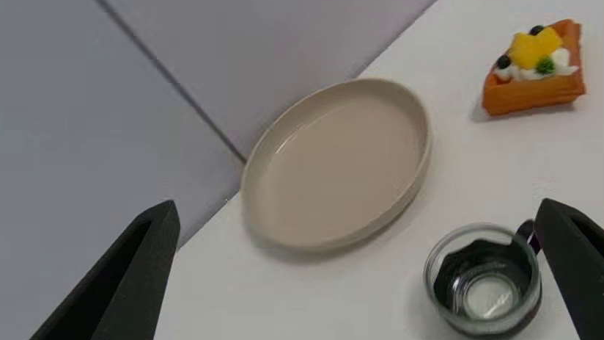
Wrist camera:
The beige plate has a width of 21cm.
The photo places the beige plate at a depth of 51cm.
